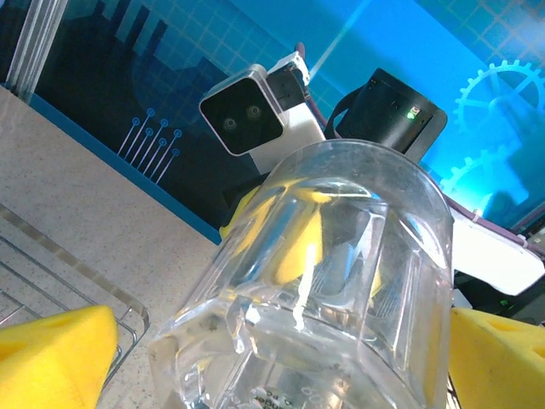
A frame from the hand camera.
Prompt: How far from the camera would you say point (492, 17) is? I need it in cm.
Response: 55.1 cm

Prompt: Tell me the distance from the viewpoint to point (95, 17). I need it in cm.
Response: 66.7 cm

Prompt: In this picture, how far from the camera is point (494, 356)? I need it in cm.
Response: 7.1 cm

Prompt: distance from point (192, 274) to point (404, 60)? I need it in cm.
Response: 55.4 cm

Prompt: Work out which of point (88, 61) and point (404, 60) is closer to the camera.
Response: Point (404, 60)

Prompt: Judging from the image, how far is point (95, 17) from point (494, 356)? I need it in cm.
Response: 83.1 cm

Prompt: Distance of point (192, 274) from the lens? I need it in cm.
Response: 62.0 cm

Prompt: How much distance separates the camera from point (77, 58)? I need it in cm.
Response: 70.4 cm

